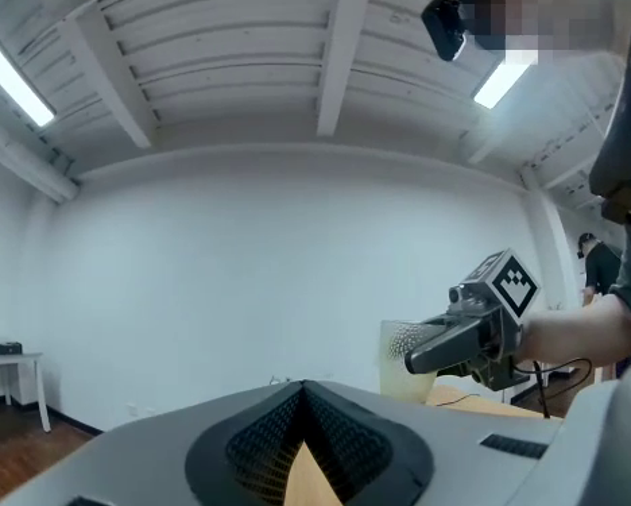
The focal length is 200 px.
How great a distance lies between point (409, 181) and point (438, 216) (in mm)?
370

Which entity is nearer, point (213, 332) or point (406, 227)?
point (213, 332)

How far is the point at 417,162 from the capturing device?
155.0 cm

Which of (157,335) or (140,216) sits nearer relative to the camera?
(157,335)

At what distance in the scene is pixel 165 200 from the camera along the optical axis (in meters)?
1.416

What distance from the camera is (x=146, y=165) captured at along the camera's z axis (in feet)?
4.805

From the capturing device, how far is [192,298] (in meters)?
1.216

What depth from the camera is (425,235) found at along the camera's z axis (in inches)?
56.41

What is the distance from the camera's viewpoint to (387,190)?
151.8 centimetres

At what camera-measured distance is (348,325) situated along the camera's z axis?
1.236 metres

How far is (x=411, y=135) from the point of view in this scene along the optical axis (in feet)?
5.257

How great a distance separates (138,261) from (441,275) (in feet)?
7.512

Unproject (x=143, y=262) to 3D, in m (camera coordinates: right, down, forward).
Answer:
(-1.304, 0.045, 1.253)

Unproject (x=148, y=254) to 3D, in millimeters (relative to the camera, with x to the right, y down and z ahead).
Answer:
(-1266, -15, 1277)

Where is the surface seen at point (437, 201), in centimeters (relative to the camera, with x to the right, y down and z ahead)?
(100.3, -43.7, 153.5)

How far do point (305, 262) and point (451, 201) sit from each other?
4.400 feet

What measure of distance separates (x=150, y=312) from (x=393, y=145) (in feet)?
7.390

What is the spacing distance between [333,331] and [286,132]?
150.3cm

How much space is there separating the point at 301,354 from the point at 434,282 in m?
1.050

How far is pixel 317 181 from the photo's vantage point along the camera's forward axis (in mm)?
1508
